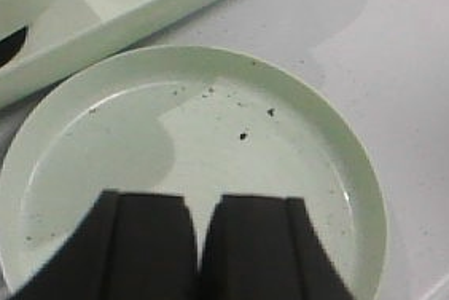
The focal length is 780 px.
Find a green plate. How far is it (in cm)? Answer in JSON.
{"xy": [196, 123], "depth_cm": 41.6}
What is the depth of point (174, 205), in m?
0.113
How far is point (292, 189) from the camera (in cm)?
39.9
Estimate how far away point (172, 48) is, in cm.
42.0
